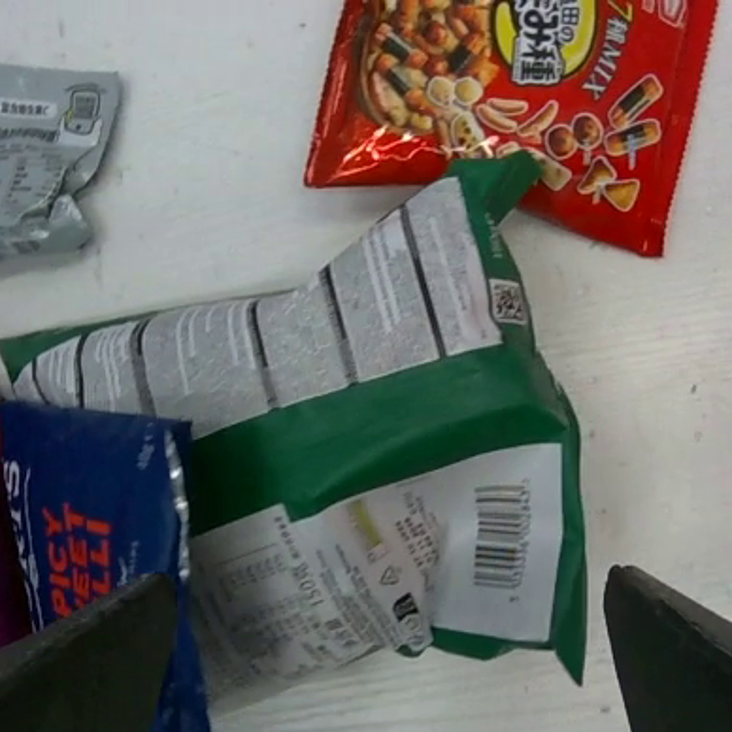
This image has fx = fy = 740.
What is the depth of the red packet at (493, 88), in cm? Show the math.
Actual size ≈ 14.1 cm
Endpoints: (332, 55), (690, 129)
Apparent size = √((690 − 332)² + (129 − 55)²) = 366 px
Depth = focal length × actual size ÷ apparent size = 740 × 14.1 ÷ 366 = 28.5 cm
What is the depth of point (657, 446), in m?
0.295
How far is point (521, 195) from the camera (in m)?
0.261
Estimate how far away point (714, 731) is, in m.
0.096
